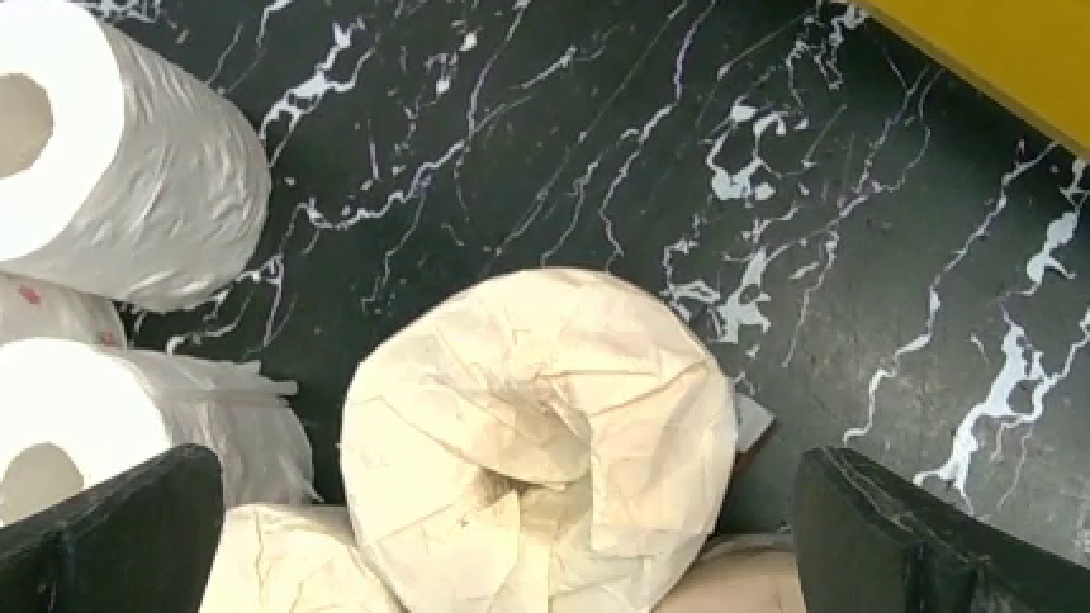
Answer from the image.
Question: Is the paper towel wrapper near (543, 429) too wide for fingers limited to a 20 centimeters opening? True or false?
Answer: false

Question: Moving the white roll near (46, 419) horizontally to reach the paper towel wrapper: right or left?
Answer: right

